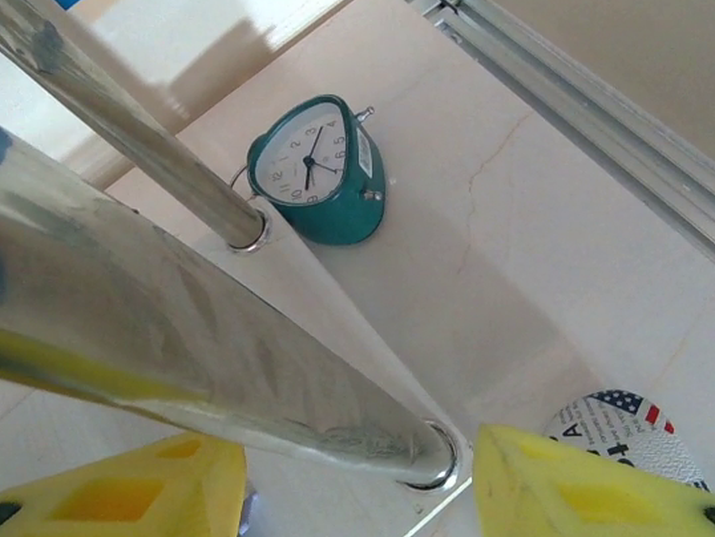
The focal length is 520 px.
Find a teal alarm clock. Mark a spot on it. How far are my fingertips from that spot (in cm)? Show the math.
Where the fingertips would meet: at (361, 451), depth ≈ 9.4 cm
Teal alarm clock: at (316, 164), depth ≈ 32.4 cm
Ahead = object depth - fingertip depth = 32.4 - 9.4 = 23.0 cm
Right of the fingertips ≈ -2.4 cm
Down from the fingertips ≈ -9.6 cm
Straight-line distance = sqrt(ahead^2 + right^2 + down^2) = sqrt(23.0^2 + (-2.4)^2 + (-9.6)^2) = 25.0 cm
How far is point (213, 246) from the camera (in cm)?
32.0
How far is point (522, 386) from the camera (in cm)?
28.4
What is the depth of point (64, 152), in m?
0.436
